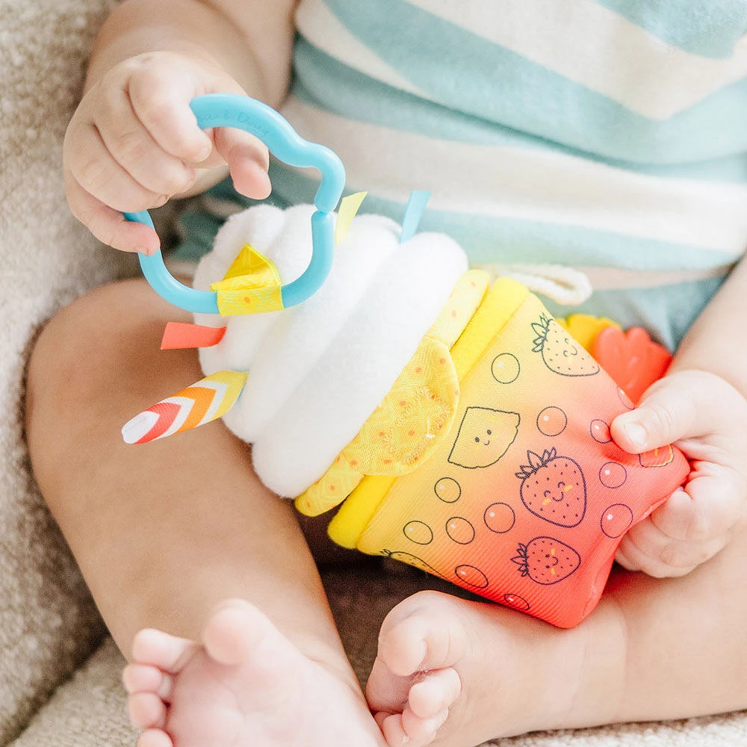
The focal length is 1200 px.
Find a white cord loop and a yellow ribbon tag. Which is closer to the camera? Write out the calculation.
White cord loop: pixel (546, 281), depth ≈ 44.7 cm
Yellow ribbon tag: pixel (249, 285), depth ≈ 37.4 cm
Comparison: 37.4 < 44.7
Closer to the camera: yellow ribbon tag
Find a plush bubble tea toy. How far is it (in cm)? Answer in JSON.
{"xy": [418, 408], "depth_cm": 38.3}
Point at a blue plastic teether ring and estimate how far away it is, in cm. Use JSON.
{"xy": [285, 153], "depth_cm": 34.0}
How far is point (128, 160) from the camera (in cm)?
34.9
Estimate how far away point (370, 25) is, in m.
0.454
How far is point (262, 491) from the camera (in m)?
0.410
